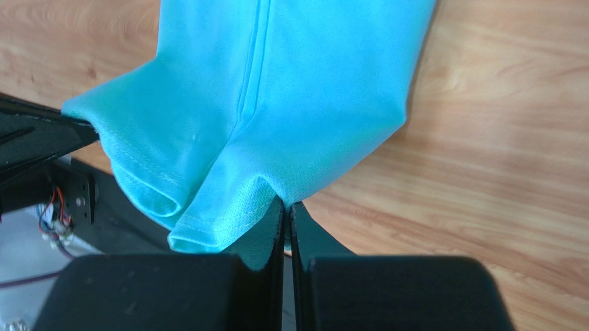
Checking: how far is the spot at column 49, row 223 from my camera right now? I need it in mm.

About 437 mm from the camera.

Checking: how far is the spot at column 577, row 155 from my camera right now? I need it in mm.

About 163 mm from the camera.

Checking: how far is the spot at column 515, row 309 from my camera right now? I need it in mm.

About 193 mm from the camera.

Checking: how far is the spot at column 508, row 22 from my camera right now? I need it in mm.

About 164 mm from the camera.

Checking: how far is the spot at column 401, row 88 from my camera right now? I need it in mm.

About 190 mm from the camera.

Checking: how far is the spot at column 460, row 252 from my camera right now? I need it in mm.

About 200 mm from the camera.

